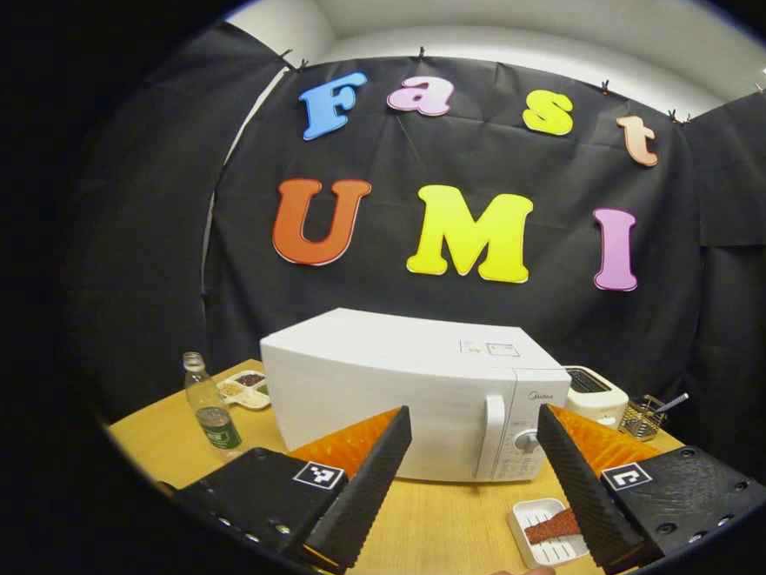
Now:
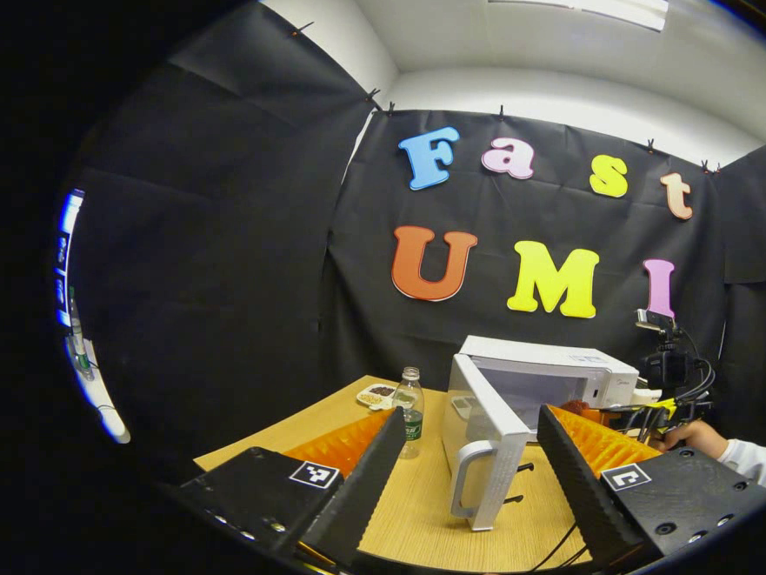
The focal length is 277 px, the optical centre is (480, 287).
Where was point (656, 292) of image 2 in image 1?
[612, 251]
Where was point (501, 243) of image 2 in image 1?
[401, 189]
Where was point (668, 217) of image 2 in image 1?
[626, 161]
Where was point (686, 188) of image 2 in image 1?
[649, 133]
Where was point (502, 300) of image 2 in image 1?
[400, 261]
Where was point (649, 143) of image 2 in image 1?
[604, 84]
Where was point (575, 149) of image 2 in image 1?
[506, 84]
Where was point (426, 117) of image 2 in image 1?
[336, 68]
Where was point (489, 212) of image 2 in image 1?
[389, 155]
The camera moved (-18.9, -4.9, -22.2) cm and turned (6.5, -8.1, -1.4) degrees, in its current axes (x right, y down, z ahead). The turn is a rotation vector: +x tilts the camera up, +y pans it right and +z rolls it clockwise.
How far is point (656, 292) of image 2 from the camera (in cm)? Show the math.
In image 1: (612, 251)
Lens distortion: too large to triangulate
Depth by eye ≈ 93.0 cm
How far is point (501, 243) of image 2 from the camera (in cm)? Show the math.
In image 1: (401, 189)
Lens distortion: too large to triangulate
Depth by eye ≈ 99.6 cm
